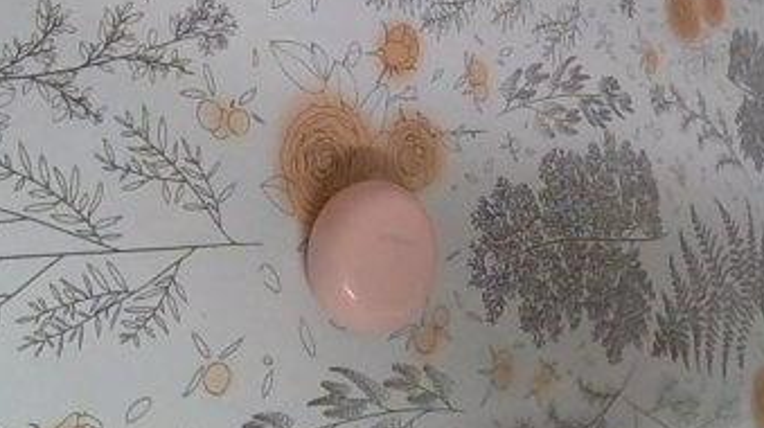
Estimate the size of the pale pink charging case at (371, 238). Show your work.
Physical span ≈ 4.8 cm
Opposite edges: (371, 181), (371, 332)
Span in pixels = 332 - 181 = 151 px
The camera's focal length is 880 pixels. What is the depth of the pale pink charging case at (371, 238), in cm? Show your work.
Distance = focal length * physical span / span in pixels = 880 * 4.8 / 151 = 28.0 cm
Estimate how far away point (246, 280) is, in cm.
26.8
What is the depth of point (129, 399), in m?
0.24
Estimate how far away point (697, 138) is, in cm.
49.4
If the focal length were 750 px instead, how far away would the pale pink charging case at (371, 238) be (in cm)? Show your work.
Distance = focal length * physical span / span in pixels = 750 * 4.8 / 151 = 23.8 cm
